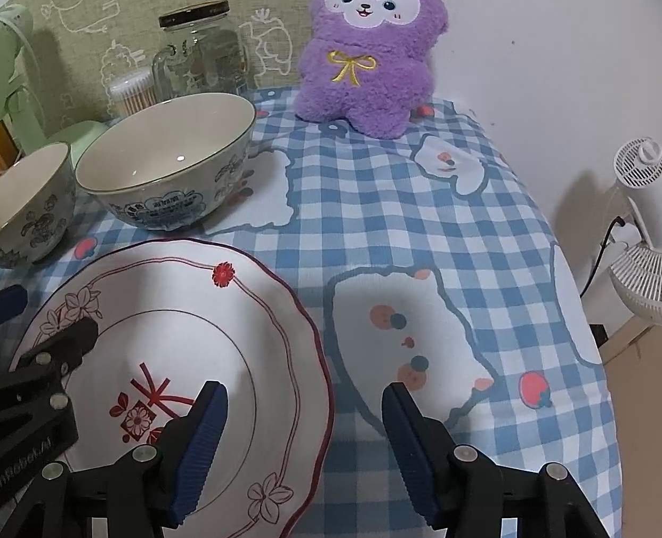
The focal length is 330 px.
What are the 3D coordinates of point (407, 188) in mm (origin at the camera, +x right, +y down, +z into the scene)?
(60, -64, 249)

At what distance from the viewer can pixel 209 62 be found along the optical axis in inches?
10.42

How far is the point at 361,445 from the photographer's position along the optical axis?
13.4 cm

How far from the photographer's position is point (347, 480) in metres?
0.124

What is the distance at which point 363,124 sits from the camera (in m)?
0.295

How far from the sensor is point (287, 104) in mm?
347

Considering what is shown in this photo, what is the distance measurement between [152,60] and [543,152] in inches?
23.33

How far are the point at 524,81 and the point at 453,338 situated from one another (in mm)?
411

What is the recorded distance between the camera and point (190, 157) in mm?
225

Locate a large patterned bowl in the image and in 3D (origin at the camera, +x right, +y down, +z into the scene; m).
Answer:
(168, 158), at (-0.123, -0.089, 0.223)

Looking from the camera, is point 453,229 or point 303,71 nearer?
point 453,229

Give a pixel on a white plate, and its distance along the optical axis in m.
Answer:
(210,323), 0.161 m

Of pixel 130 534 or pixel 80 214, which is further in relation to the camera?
pixel 80 214

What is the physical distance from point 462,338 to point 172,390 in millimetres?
158

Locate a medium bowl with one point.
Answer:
[18, 206]

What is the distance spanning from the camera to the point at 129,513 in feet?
0.144

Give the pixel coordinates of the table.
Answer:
(413, 206)

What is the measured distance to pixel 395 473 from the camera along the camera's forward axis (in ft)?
0.413

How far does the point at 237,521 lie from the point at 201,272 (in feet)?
0.396

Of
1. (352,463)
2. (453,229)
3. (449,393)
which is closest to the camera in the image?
(352,463)

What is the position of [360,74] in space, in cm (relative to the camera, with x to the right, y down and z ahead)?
(2.9, -17.8, 26.2)
